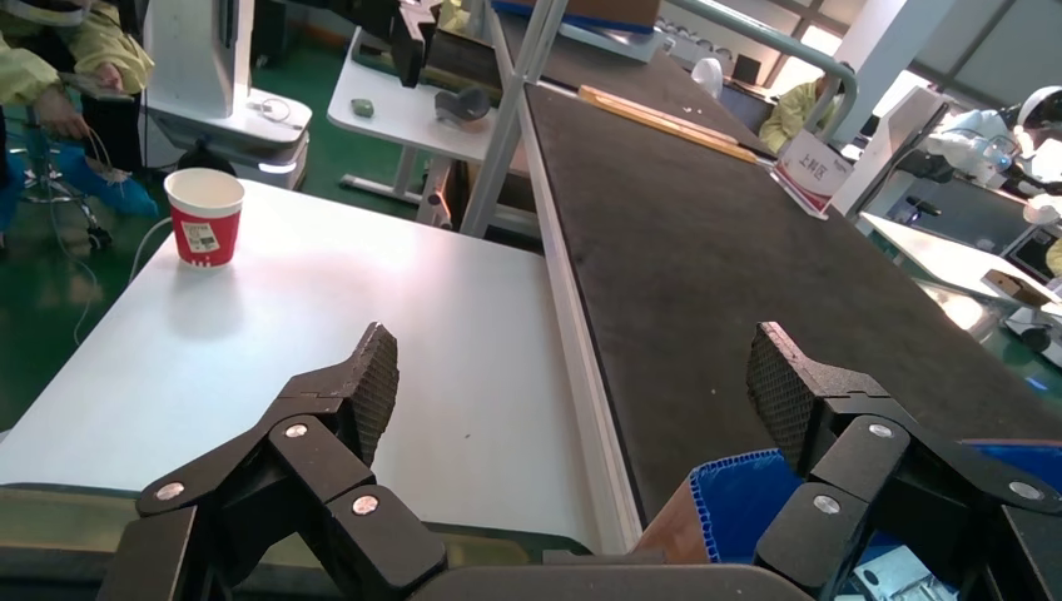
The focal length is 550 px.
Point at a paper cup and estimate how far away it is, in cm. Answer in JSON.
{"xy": [204, 190], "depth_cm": 68.5}
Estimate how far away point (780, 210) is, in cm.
103.8
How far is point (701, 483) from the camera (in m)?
0.257
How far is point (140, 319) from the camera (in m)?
0.624
